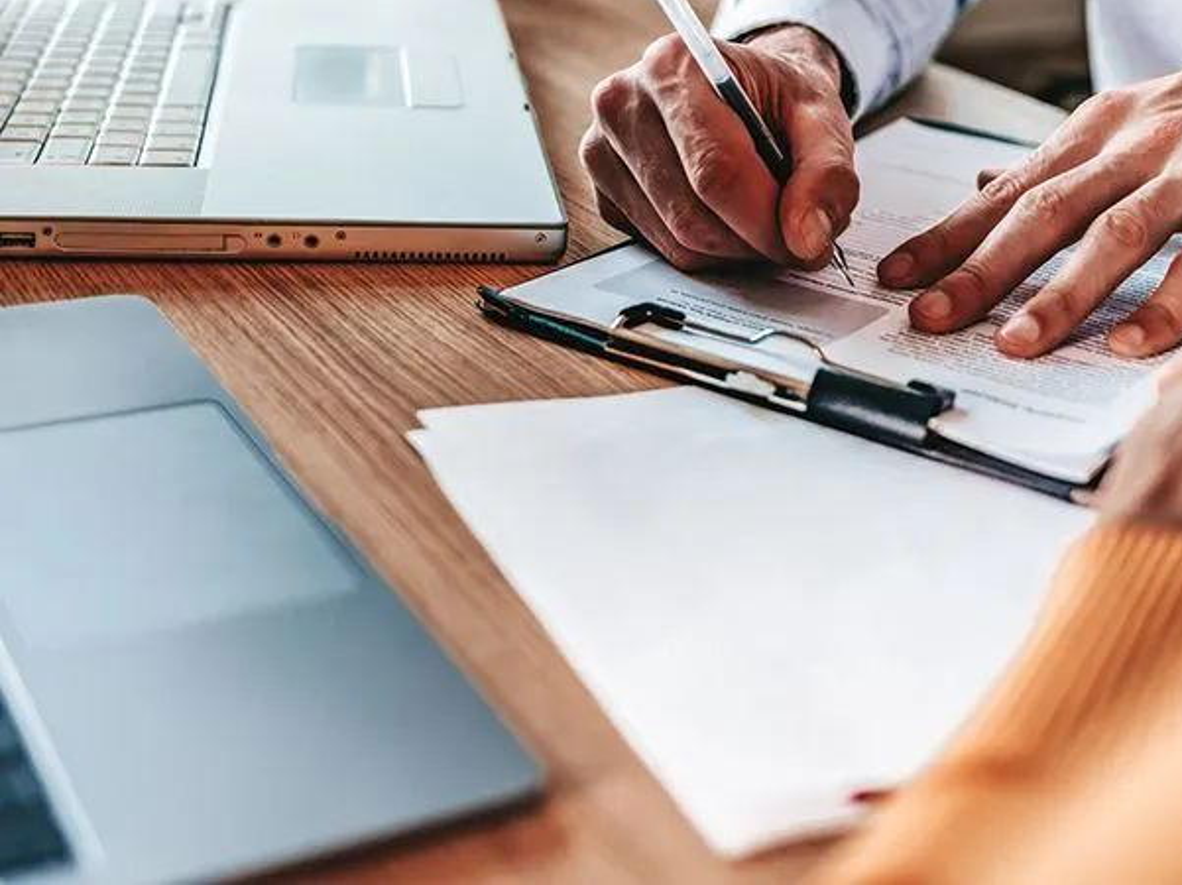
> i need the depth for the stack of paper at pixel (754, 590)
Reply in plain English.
That's 0.713 meters.
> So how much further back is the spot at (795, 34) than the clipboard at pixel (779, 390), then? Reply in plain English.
Around 0.257 meters deeper.
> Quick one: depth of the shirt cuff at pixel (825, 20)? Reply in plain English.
About 1.084 meters.
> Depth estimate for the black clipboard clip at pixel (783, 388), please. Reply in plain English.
Somewhere near 0.812 meters.
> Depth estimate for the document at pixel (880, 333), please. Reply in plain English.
About 0.861 meters from the camera.
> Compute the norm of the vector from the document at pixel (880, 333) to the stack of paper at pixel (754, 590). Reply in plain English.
I get 0.173 meters.
